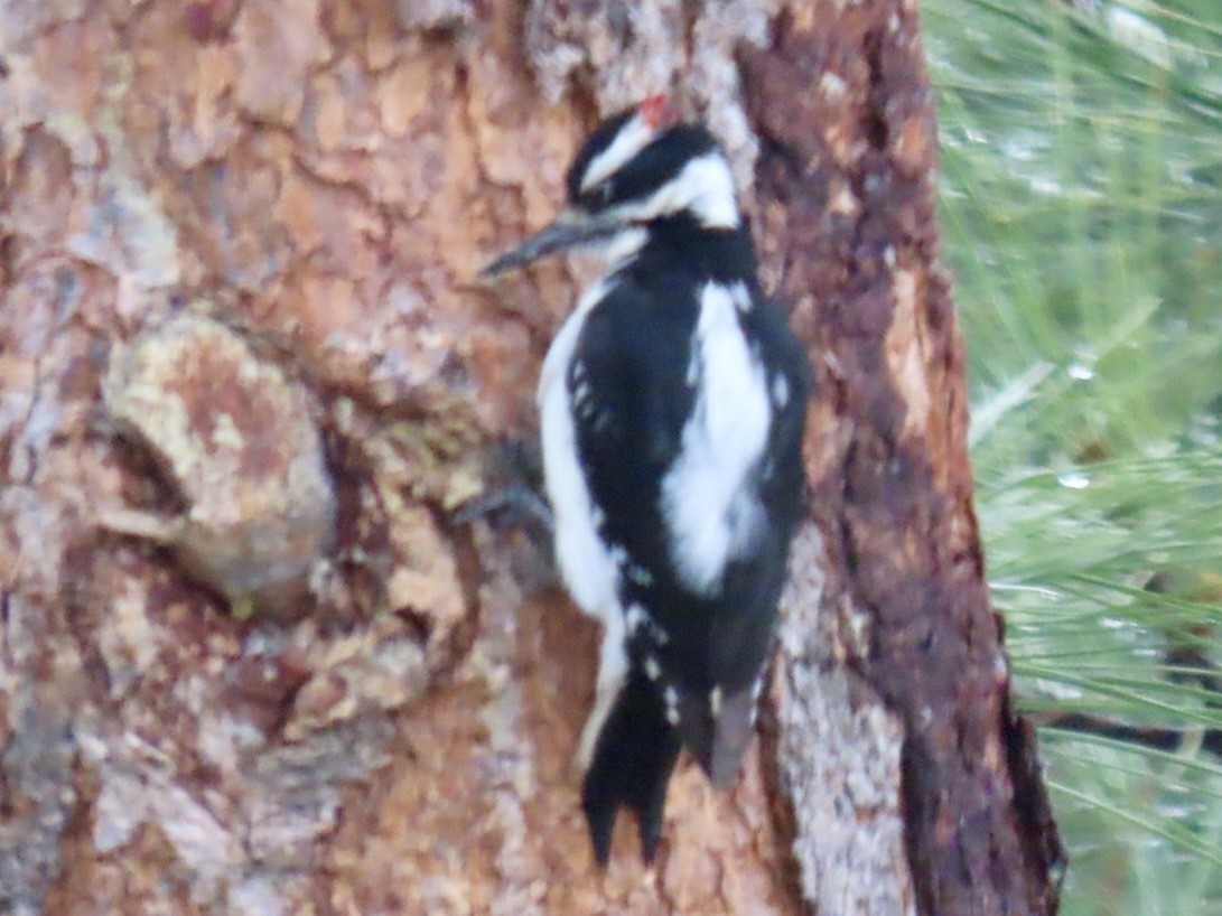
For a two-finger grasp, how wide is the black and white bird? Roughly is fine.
3 inches.
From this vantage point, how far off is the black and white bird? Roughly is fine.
29 inches.
